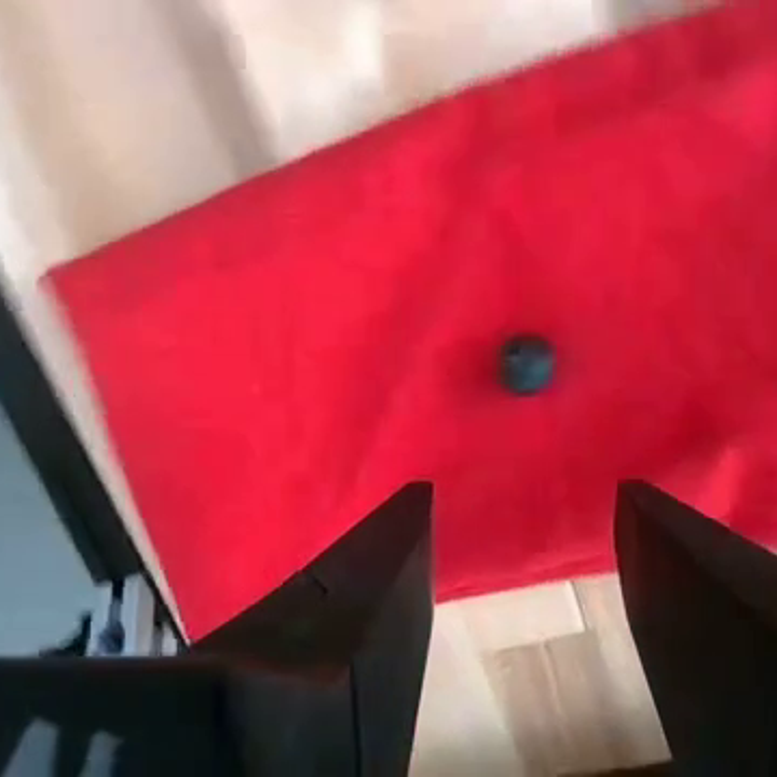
Estimate the gripper-frame move that brings the fingertips to the red cloth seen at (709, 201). (in mm) Use signs: + is right and up and forward. -> [43, 40, 64]
31 millimeters forward along the gripper axis — would that still leave it short of the small dark knob? (yes/no) -> yes
